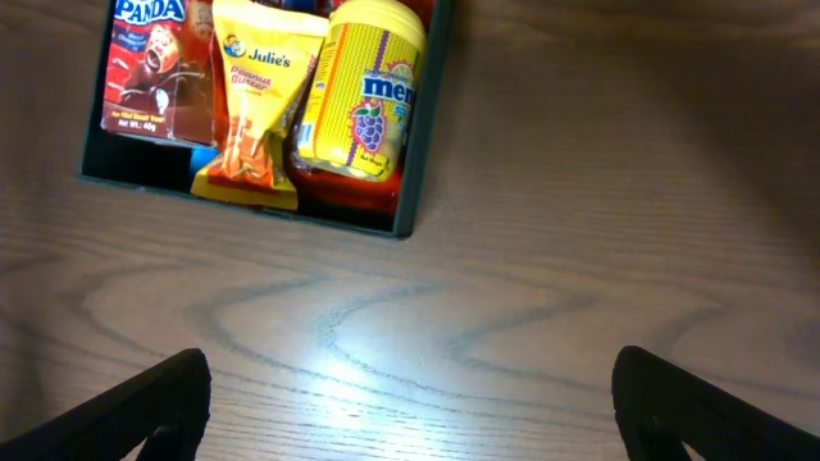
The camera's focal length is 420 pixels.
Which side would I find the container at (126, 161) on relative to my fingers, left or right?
left
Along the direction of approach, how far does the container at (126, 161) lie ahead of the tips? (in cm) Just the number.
18.9
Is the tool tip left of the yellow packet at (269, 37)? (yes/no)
no
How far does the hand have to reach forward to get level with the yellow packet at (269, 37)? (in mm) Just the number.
193
